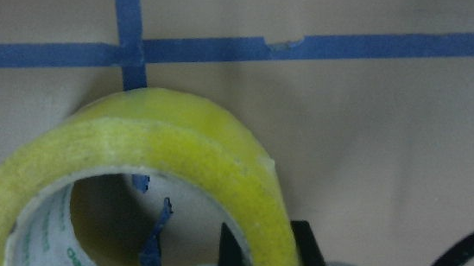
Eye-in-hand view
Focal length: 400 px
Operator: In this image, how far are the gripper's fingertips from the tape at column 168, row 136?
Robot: That's about 72 mm.
